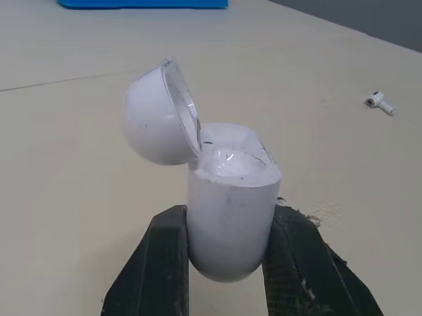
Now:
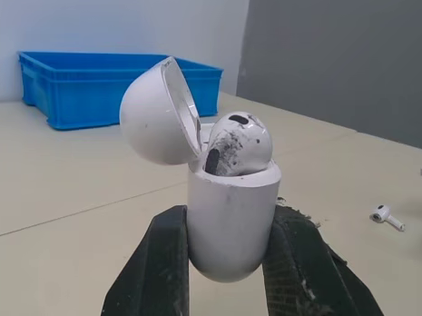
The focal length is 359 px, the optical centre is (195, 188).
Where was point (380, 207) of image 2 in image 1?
[375, 93]
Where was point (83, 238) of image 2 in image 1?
[100, 96]
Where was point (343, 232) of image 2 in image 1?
[337, 111]
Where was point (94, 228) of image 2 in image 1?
[110, 90]
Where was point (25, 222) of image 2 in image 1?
[46, 81]
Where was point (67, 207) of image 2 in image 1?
[83, 72]
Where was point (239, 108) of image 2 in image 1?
[251, 5]
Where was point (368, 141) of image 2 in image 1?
[377, 44]
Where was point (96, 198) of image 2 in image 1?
[110, 67]
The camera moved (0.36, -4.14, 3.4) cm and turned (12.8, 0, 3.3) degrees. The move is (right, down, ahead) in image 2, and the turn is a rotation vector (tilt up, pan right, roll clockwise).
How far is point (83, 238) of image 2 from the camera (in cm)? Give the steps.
In image 1: (100, 96)
Lens distortion: small
Without the rotation = (100, 96) rotated by (-12.8, 0, -3.3) degrees = (100, 183)
Disparity in y = 183 - 238 = -55 px
Pixels from centre = 183 - 188 = -5 px
Depth = (focal length · move down - pixels from centre · move ahead) / disparity = (359 · (-4.14) - (-5) · 3.4) / (-55) = (-1486.26 - (-17)) / (-55) = -1469.26 / (-55) = 26.7 cm
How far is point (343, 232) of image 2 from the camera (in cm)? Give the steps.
In image 1: (337, 111)
Lens distortion: small
Without the rotation = (337, 111) rotated by (-12.8, 0, -3.3) degrees = (331, 185)
Disparity in y = 185 - 232 = -47 px
Pixels from centre = 185 - 188 = -3 px
Depth = (focal length · move down - pixels from centre · move ahead) / disparity = (359 · (-4.14) - (-3) · 3.4) / (-47) = (-1486.26 - (-10.2)) / (-47) = -1476.06 / (-47) = 31.4 cm
